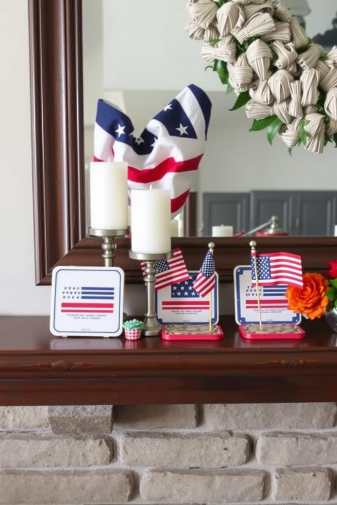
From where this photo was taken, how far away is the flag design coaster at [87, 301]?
~141.1 centimetres

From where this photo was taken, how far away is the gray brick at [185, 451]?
~152.8 centimetres

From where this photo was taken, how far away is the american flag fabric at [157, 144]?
~147.1 centimetres

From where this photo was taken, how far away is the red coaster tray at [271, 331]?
~141.6 centimetres

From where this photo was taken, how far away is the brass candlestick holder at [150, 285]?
~142.1 centimetres

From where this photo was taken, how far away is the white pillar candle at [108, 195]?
~141.1 centimetres

